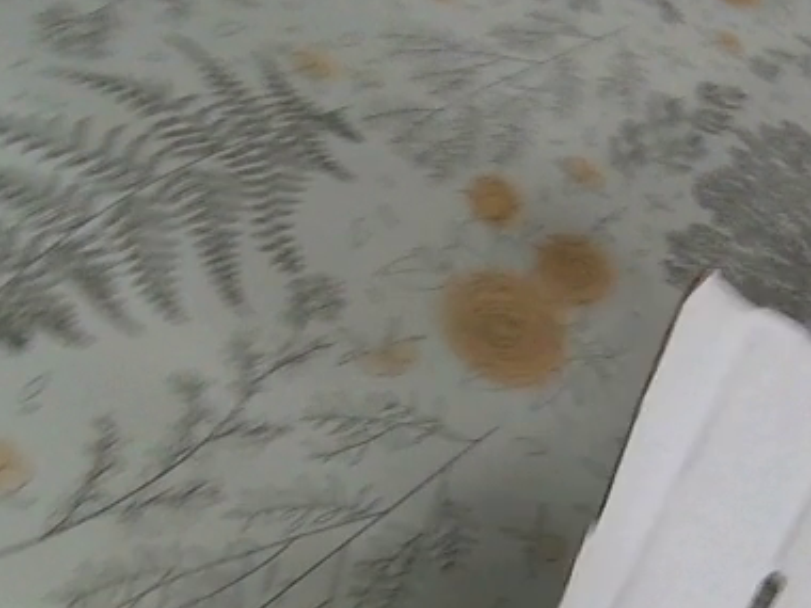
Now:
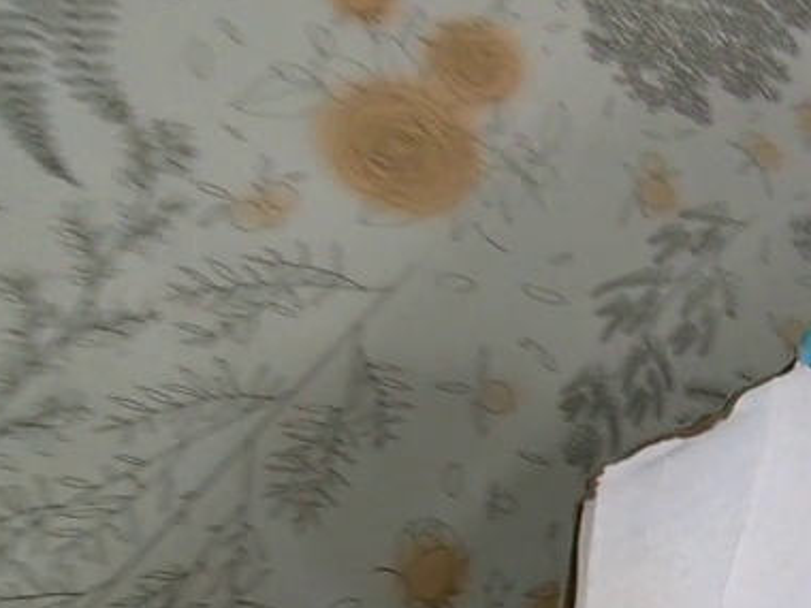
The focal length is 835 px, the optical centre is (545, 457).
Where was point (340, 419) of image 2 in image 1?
[419, 542]
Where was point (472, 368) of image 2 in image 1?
[532, 519]
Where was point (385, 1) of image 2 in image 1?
[510, 210]
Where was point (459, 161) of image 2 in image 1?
[548, 347]
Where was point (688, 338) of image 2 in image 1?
hidden
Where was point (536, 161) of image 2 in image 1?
[609, 357]
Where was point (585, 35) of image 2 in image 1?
[664, 262]
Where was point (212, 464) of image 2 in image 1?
[310, 560]
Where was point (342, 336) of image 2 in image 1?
[432, 474]
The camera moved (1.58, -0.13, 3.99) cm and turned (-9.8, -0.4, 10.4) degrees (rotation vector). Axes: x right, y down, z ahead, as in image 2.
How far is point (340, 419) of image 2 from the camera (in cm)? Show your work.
Match in image 1: (419, 542)
Lens distortion: small
Corrected for the turn = (419, 542) rotated by (9.8, 0.4, -10.4) degrees = (430, 420)
Shift in x = 430 - 340 = 90 px
Pixels from centre = 430 - 545 = -115 px
Depth = (focal length · move right - pixels from centre · move ahead) / shift = (835 · 1.58 - (-115) · 3.99) / 90 = (1319.3 - (-458.85)) / 90 = 1778.15 / 90 = 19.8 cm
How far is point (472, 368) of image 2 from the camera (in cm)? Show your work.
Match in image 1: (532, 519)
Lens distortion: small
Corrected for the turn = (532, 519) rotated by (9.8, 0.4, -10.4) degrees = (536, 377)
Shift in x = 536 - 472 = 64 px
Pixels from centre = 536 - 545 = -9 px
Depth = (focal length · move right - pixels from centre · move ahead) / shift = (835 · 1.58 - (-9) · 3.99) / 64 = (1319.3 - (-35.91)) / 64 = 1355.21 / 64 = 21.2 cm
